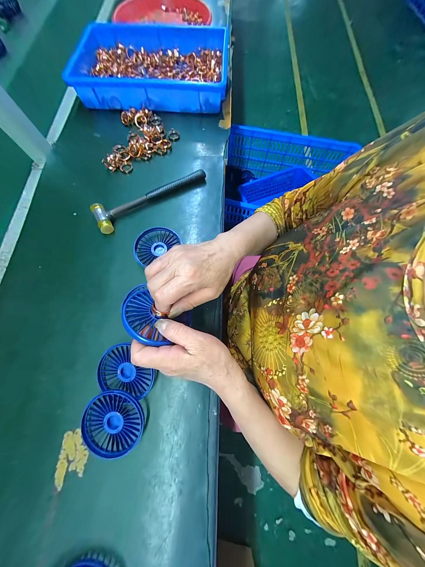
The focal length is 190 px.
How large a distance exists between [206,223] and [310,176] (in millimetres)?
967

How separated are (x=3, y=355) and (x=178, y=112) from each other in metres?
0.619

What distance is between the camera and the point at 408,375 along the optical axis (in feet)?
0.410

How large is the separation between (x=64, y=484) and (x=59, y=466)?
24 millimetres

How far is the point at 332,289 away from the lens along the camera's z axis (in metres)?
0.182

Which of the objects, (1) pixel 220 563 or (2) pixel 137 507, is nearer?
(2) pixel 137 507

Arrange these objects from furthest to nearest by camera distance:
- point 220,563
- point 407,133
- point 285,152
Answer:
1. point 285,152
2. point 220,563
3. point 407,133

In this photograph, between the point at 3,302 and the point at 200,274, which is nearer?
the point at 200,274

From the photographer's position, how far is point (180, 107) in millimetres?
453

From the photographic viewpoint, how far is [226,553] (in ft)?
2.337

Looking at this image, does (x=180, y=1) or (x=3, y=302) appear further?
(x=180, y=1)

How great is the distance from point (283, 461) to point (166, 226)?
0.405 metres

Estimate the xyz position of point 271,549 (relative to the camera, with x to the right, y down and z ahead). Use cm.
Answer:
(24.8, 111.1, 77.5)

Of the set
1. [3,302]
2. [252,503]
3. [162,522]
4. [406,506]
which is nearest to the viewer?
[406,506]

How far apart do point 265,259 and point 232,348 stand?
185 mm

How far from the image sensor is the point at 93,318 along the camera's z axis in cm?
33.0

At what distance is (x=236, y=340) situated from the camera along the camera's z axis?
0.347m

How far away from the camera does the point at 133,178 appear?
417mm

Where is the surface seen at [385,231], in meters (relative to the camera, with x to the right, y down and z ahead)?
(0.152, -0.046, 0.163)

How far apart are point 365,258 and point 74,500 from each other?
464mm

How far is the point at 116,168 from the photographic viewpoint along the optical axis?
40.7cm

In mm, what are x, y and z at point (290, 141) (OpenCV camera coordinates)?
(394, -720, 941)

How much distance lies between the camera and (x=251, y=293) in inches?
11.91
